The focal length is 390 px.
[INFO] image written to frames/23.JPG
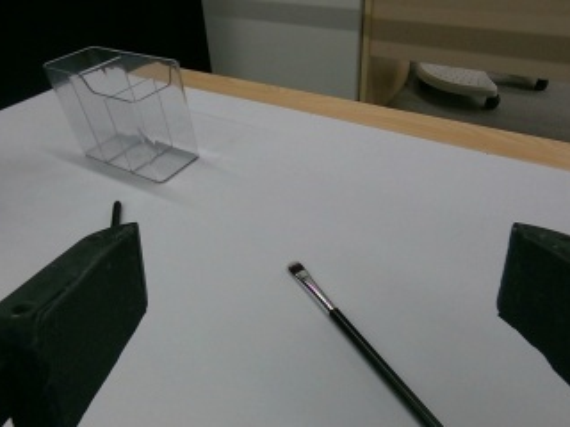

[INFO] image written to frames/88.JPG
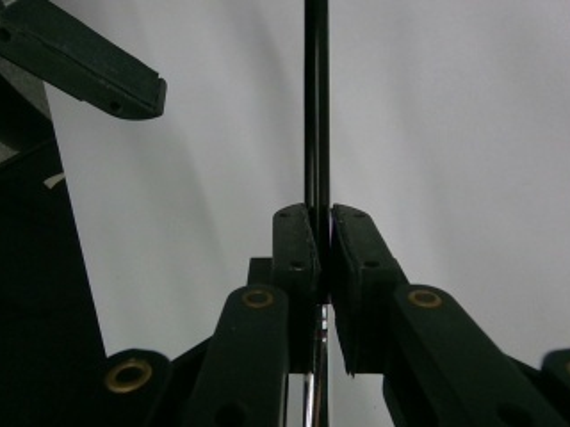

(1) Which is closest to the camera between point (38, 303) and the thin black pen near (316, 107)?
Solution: The thin black pen near (316, 107)
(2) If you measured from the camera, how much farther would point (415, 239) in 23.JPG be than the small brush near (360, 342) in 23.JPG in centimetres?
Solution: 6.8 cm
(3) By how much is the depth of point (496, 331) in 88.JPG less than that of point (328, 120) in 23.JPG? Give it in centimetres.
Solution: 29.8 cm
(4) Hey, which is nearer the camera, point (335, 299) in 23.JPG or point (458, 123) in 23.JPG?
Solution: Point (335, 299) in 23.JPG
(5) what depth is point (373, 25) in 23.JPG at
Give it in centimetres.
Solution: 139.9 cm
